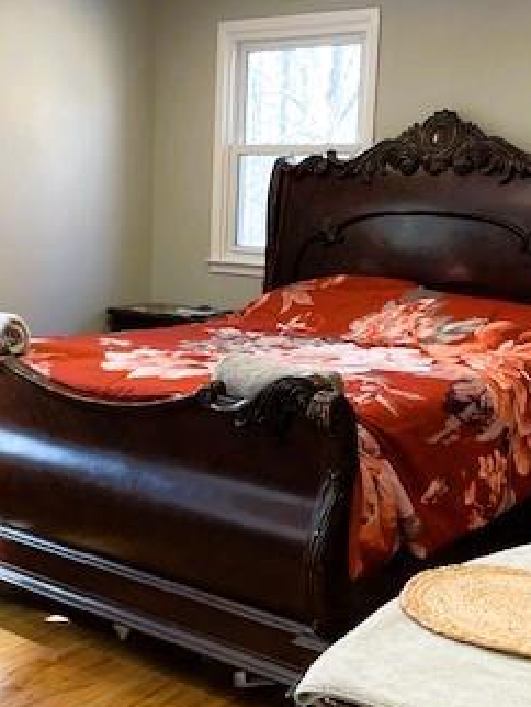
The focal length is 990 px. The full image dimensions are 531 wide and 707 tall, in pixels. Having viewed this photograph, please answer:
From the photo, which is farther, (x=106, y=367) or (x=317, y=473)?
(x=106, y=367)

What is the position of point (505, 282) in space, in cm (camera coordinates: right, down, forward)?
(100, -30, 426)

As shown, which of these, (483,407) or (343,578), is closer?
(343,578)

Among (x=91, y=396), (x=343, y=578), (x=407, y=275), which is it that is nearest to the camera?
(x=343, y=578)

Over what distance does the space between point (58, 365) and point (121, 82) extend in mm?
2635

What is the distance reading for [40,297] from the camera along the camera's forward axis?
488 centimetres

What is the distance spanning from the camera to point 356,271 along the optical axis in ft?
15.2

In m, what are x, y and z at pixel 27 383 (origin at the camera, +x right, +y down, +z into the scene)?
(-0.72, 0.09, 2.95)

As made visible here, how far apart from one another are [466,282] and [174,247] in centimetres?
181

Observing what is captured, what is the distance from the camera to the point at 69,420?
2.87 metres

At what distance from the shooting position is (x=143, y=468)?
2695mm

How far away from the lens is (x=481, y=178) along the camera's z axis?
172 inches

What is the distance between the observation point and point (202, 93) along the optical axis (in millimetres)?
5310

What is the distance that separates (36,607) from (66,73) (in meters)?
2.80

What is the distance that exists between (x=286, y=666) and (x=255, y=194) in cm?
323

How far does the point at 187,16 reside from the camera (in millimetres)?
5312

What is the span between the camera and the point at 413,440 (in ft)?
8.60

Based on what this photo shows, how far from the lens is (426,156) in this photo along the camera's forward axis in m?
4.50

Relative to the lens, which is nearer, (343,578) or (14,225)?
(343,578)

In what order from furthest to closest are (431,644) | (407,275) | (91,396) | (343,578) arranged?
(407,275)
(91,396)
(343,578)
(431,644)

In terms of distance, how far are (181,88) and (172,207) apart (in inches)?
25.4

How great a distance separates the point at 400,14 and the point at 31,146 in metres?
1.84

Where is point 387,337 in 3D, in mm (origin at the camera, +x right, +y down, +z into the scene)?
(470, -64, 3928)
